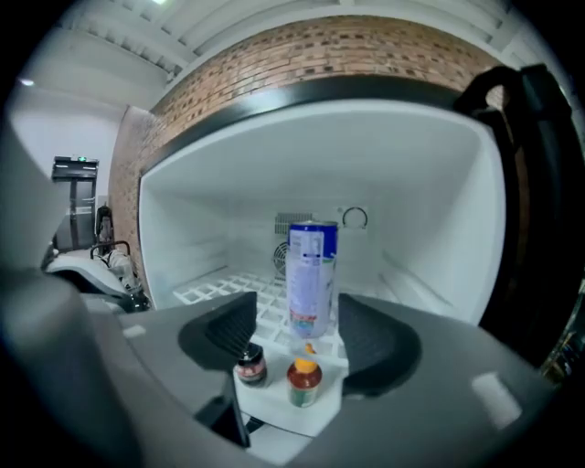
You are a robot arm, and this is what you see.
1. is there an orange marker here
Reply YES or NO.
NO
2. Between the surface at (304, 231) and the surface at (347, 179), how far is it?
85 millimeters
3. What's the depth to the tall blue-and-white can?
121 millimeters
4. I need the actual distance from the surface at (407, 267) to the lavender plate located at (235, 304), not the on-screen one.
There isn't a lavender plate in this view.
